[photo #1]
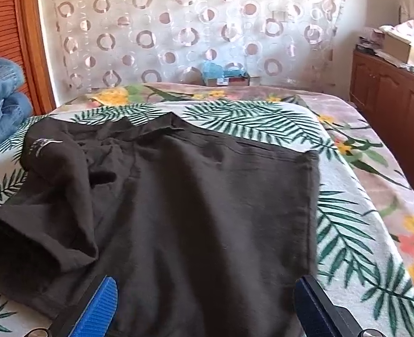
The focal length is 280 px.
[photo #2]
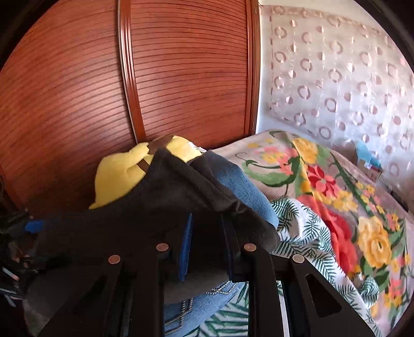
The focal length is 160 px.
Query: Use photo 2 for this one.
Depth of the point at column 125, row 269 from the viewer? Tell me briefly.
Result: Approximately 6.1 centimeters.
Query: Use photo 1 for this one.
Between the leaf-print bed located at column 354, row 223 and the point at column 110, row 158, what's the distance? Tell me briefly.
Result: ~22.8 centimeters
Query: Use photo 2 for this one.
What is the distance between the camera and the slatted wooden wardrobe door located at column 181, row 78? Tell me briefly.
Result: Depth: 59.0 centimeters.
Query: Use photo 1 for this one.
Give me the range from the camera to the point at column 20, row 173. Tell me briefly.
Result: I'd estimate 30.2 centimeters.
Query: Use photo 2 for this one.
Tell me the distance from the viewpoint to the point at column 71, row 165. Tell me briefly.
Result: Its depth is about 48.3 centimeters.
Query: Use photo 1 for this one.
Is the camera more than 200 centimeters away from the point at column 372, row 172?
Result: No.
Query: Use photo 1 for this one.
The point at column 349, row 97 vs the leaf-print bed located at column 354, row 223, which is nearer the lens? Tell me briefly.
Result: Closer: the leaf-print bed located at column 354, row 223
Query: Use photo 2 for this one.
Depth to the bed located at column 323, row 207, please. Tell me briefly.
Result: That's 52.7 centimeters.
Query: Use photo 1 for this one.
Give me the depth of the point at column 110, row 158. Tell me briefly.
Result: Approximately 26.5 centimeters.
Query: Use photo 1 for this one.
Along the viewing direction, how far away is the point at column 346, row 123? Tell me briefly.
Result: The point at column 346, row 123 sits about 107.9 centimeters away.
